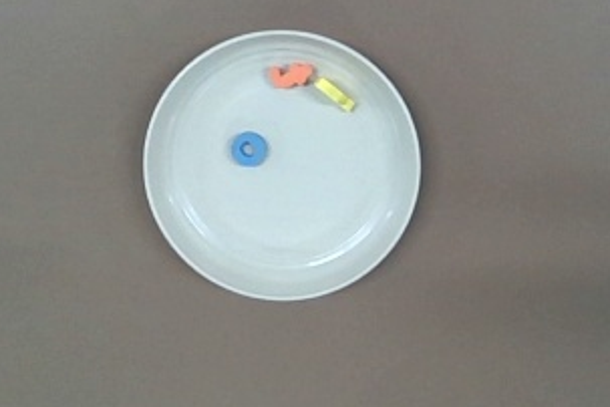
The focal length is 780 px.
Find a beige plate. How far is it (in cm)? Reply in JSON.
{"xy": [282, 244], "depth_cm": 59.2}
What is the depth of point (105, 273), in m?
0.61
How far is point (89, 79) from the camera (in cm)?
57.5
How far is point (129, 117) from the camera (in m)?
0.58
